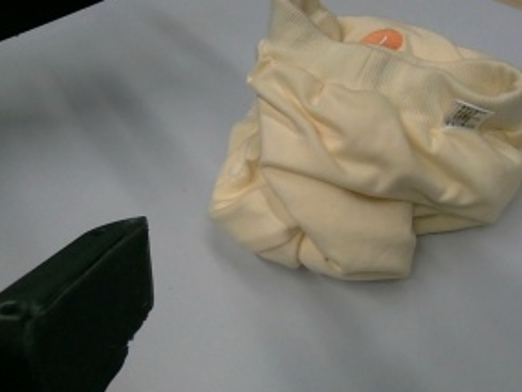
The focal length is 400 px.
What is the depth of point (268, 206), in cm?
20.6
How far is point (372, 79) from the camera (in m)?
0.199
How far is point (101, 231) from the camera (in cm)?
7.8
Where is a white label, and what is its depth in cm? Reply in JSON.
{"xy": [466, 116], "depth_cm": 19.5}
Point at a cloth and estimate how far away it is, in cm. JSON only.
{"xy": [391, 134], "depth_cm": 18.6}
